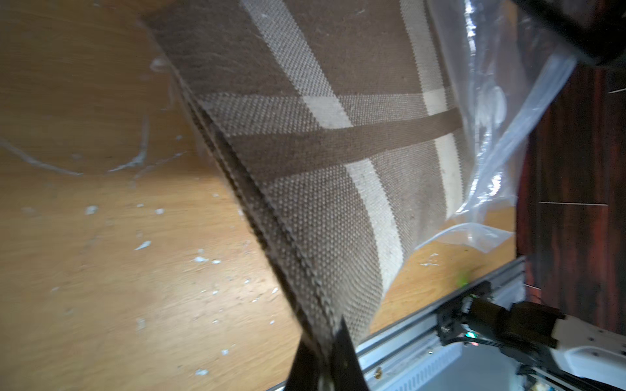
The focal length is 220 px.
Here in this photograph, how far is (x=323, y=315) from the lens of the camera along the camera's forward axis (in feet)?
0.258

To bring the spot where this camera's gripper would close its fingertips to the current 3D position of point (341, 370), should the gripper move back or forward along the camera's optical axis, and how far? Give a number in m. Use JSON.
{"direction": "back", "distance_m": 0.032}

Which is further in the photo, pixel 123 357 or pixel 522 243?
pixel 522 243

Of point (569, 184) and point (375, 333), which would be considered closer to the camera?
point (375, 333)

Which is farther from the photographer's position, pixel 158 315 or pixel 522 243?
pixel 522 243

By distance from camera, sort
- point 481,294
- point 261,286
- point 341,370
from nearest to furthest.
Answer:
point 341,370
point 261,286
point 481,294

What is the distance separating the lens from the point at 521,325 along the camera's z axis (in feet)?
1.155

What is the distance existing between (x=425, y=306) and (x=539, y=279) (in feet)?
1.440

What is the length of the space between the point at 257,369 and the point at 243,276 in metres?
0.110

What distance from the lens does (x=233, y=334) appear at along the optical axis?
0.802ft

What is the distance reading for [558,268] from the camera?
0.566 meters

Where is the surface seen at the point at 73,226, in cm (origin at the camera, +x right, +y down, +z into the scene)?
(-19.9, 2.2, 17.7)

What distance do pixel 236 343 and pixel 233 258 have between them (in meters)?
0.091

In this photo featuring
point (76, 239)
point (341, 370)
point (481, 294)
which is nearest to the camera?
point (341, 370)

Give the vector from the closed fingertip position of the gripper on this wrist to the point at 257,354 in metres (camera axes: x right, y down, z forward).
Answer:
(-0.073, 0.125, 0.164)

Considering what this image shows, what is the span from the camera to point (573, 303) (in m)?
0.551

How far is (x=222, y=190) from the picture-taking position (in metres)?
0.232

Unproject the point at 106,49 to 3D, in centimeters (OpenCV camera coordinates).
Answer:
(-17.7, -11.5, 18.2)

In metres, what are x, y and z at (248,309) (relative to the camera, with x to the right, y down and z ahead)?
(-0.081, 0.121, 0.252)

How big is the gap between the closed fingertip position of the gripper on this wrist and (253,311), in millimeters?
192

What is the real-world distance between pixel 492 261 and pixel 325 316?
661 millimetres

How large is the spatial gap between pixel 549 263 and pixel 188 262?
2.726ft

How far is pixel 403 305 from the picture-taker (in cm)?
38.7

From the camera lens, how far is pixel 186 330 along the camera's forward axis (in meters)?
0.221

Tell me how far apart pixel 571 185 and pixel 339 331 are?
0.753 meters

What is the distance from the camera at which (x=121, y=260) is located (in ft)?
0.633

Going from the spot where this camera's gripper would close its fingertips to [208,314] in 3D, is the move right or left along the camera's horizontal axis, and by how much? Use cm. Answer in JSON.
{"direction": "left", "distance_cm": 11.7}
